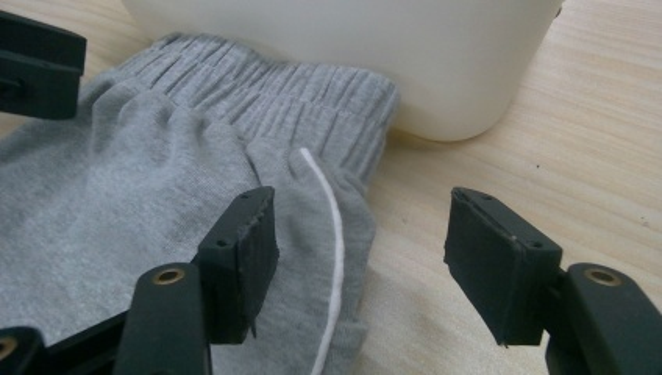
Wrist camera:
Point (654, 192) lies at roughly 15.4 cm from the camera.
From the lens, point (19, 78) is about 13.4 cm away.
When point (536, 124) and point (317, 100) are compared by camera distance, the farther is point (536, 124).
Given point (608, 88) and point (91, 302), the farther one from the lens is point (608, 88).
